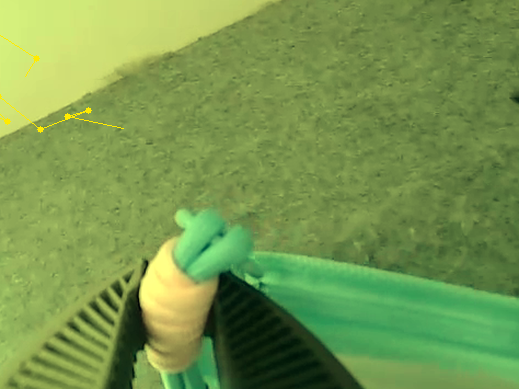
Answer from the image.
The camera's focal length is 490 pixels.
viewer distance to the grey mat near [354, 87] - 381 mm
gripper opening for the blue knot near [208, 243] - 14 mm
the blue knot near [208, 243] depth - 95 mm
